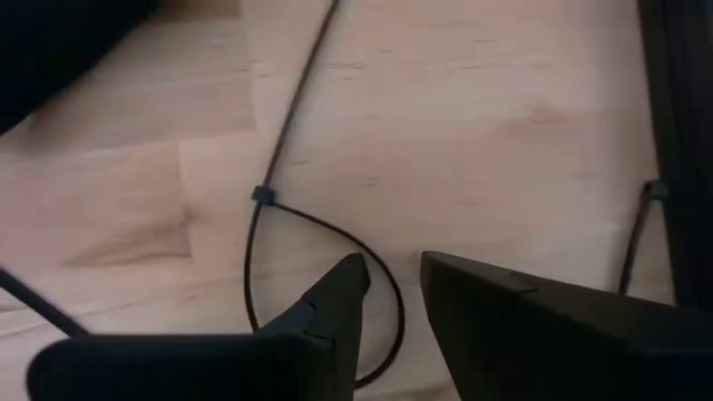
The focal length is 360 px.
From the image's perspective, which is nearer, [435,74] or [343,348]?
[343,348]

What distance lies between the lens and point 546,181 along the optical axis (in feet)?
0.356

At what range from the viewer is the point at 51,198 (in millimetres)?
106

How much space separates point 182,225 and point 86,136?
39 mm

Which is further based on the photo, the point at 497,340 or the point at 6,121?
the point at 6,121

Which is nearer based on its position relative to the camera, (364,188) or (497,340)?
(497,340)

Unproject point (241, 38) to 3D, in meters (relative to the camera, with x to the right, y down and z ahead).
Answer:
(-0.035, -0.049, 0.106)

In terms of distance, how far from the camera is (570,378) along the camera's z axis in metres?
0.048

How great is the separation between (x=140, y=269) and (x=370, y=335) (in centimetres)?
7.2

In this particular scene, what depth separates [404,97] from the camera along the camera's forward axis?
4.24 inches

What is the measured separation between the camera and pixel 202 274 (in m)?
0.107

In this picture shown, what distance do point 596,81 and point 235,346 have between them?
0.123 meters

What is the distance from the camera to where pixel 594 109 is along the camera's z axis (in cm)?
10.9

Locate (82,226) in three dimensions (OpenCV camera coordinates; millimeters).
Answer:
(-82, 7, 106)

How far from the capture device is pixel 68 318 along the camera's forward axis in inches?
4.18

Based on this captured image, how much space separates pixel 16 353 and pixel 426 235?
0.416 ft

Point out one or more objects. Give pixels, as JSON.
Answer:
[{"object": "ziptie", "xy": [324, 262]}]

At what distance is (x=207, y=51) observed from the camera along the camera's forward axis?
0.349 feet
